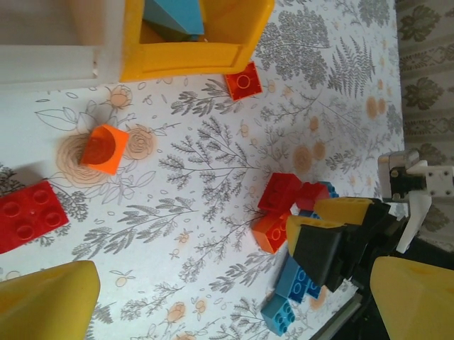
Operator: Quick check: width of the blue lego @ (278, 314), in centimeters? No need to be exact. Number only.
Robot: 4
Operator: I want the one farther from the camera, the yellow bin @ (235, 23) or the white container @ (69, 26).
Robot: yellow bin
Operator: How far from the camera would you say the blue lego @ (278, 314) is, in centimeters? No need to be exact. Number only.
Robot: 32
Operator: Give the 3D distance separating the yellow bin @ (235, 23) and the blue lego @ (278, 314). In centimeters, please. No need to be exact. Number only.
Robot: 31
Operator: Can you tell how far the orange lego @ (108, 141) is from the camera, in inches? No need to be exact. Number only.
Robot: 8
